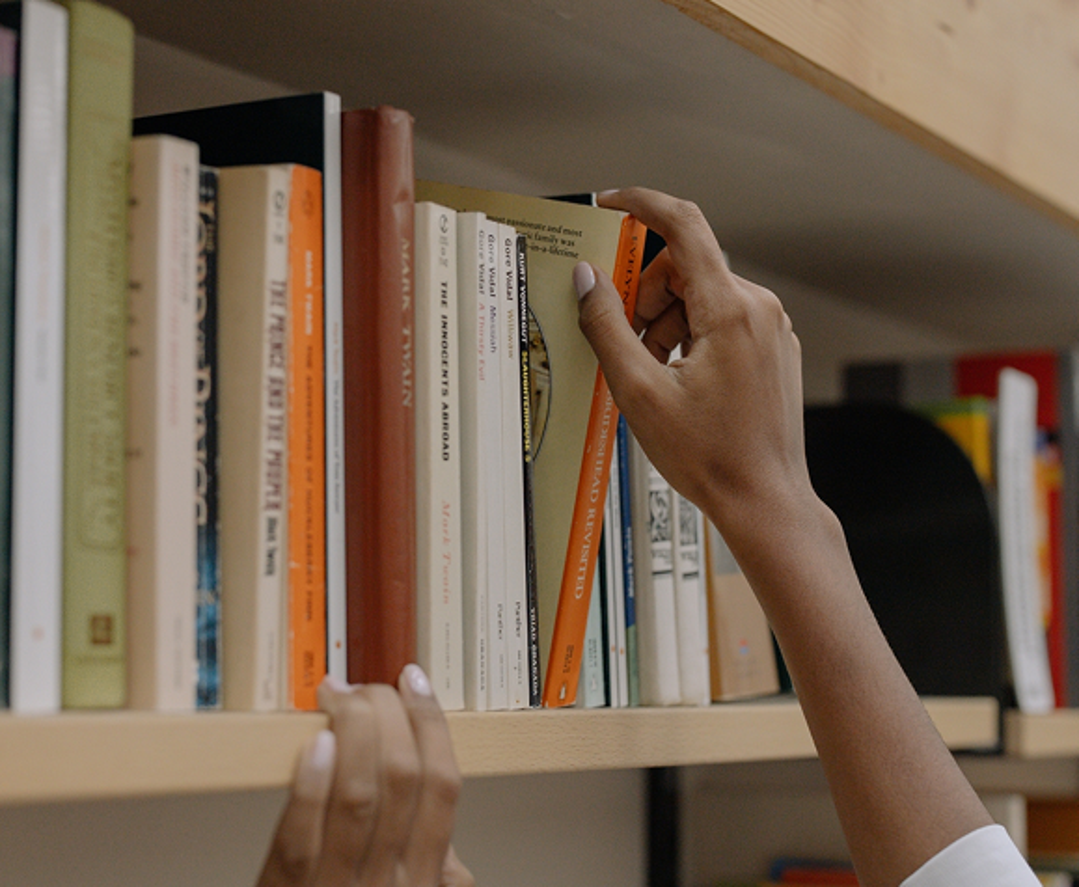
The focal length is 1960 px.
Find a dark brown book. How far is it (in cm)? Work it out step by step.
Pixel: (381, 392)
Edge pixels: (375, 112), (386, 682)
Apparent size = sqrt((386 - 375)^2 + (682 - 112)^2) = 570 px
Physical size: about 20.4 cm
Depth = focal length * physical size / apparent size = 1960 * 20.4 / 570 = 70.1 cm
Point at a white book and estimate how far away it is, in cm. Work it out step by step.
Pixel: (334, 379)
Edge pixels: (328, 94), (334, 675)
Apparent size = sqrt((334 - 328)^2 + (675 - 94)^2) = 581 px
Physical size: about 20.5 cm
Depth = focal length * physical size / apparent size = 1960 * 20.5 / 581 = 69.2 cm
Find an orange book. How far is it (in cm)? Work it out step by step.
Pixel: (304, 442)
Edge pixels: (304, 166), (304, 707)
Apparent size = 707 - 166 = 541 px
Physical size: about 18.7 cm
Depth = focal length * physical size / apparent size = 1960 * 18.7 / 541 = 67.7 cm
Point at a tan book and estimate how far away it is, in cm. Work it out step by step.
Pixel: (161, 422)
Edge pixels: (161, 136), (161, 707)
Apparent size = 707 - 136 = 571 px
Physical size: about 18.3 cm
Depth = focal length * physical size / apparent size = 1960 * 18.3 / 571 = 62.8 cm
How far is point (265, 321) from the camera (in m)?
0.660
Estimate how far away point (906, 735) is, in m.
0.798
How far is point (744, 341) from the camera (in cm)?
80.7
